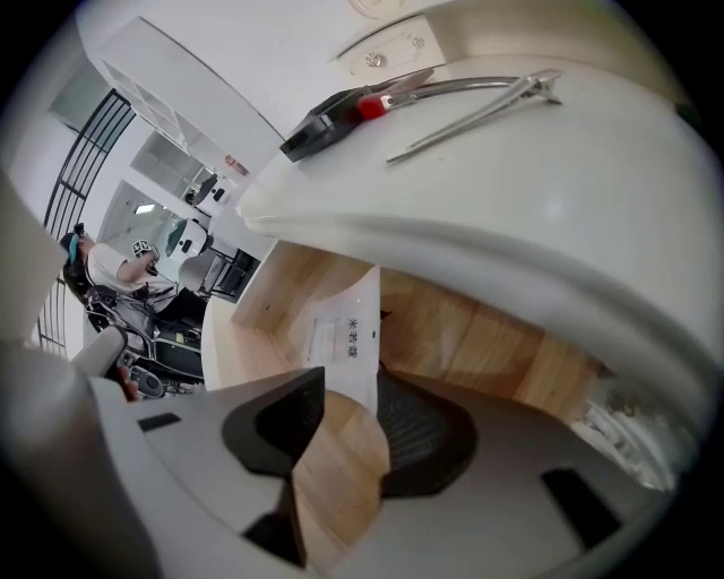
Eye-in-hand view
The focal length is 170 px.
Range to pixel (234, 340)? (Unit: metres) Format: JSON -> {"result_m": 0.195}
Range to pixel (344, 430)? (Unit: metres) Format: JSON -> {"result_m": 0.152}
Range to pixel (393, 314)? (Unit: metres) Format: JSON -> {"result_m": 0.177}
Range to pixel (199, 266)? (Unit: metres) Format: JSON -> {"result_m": 1.420}
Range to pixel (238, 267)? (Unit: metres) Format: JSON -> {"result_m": 2.073}
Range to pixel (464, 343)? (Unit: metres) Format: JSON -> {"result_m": 0.132}
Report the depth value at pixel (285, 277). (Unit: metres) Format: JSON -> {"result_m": 0.257}
